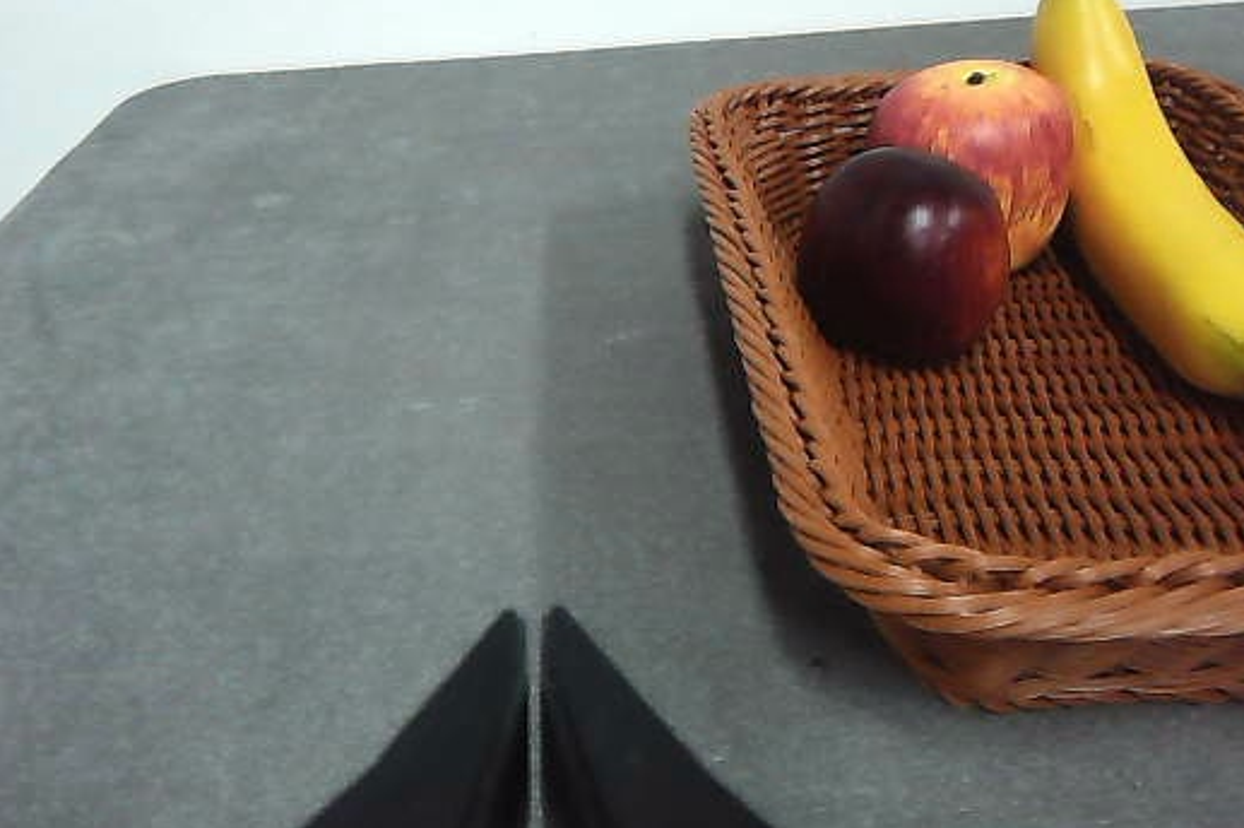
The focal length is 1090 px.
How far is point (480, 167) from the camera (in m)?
0.550
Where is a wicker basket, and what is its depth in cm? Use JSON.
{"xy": [1055, 523], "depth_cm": 28.1}
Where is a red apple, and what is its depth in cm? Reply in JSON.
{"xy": [990, 114], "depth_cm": 35.7}
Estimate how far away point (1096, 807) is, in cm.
22.8
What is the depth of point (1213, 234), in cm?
32.7
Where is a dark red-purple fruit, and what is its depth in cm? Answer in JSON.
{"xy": [905, 239], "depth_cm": 32.1}
